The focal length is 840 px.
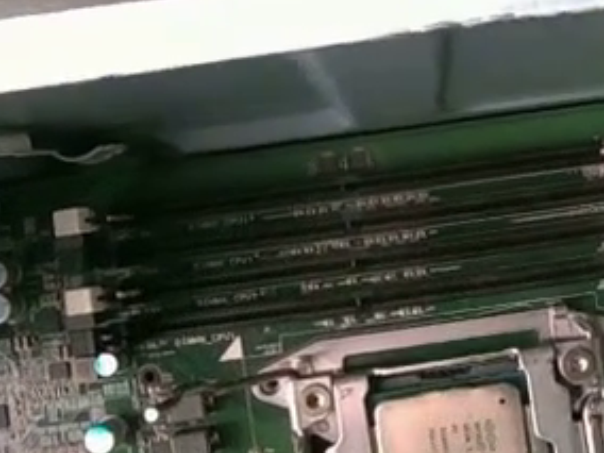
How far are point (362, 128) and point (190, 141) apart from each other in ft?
0.150

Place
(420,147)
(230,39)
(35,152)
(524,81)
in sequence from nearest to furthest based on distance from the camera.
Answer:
(230,39)
(524,81)
(35,152)
(420,147)

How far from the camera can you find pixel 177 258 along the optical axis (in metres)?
0.235

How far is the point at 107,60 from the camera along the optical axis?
0.083m

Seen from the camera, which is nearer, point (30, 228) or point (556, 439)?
point (556, 439)

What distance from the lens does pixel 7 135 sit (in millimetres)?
195

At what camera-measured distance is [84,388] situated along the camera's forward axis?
0.241m

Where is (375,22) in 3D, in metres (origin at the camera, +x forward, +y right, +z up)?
(0.079, 0.007, 0.019)

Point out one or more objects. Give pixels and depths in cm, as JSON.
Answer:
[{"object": "socket", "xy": [315, 403], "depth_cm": 22.5}]

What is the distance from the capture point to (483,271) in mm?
221

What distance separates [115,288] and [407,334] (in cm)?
7.7

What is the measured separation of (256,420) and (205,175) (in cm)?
6.8

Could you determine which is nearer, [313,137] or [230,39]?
[230,39]

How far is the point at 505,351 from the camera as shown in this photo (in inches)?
8.50

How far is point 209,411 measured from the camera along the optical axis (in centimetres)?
23.2

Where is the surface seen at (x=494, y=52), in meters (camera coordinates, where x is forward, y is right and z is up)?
(0.148, 0.034, 0.031)

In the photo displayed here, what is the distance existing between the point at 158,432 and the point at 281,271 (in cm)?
5.5

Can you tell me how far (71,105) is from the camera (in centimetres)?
17.7
